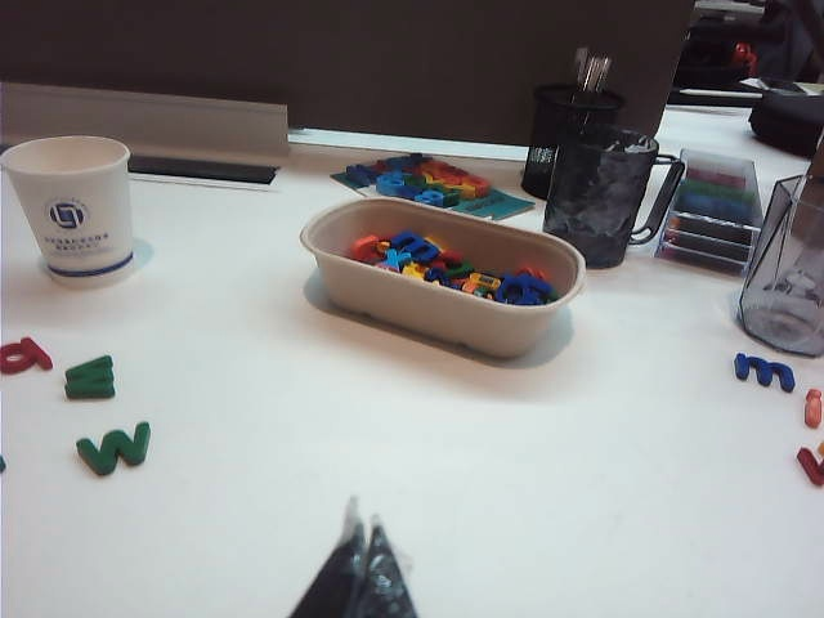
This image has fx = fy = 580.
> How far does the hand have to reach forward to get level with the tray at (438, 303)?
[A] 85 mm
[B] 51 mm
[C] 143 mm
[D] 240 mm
[D]
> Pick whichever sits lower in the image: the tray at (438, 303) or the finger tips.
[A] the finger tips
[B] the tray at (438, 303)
[A]
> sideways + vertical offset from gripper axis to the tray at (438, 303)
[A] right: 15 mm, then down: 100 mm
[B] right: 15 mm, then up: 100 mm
[A]
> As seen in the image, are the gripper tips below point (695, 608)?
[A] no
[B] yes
[A]
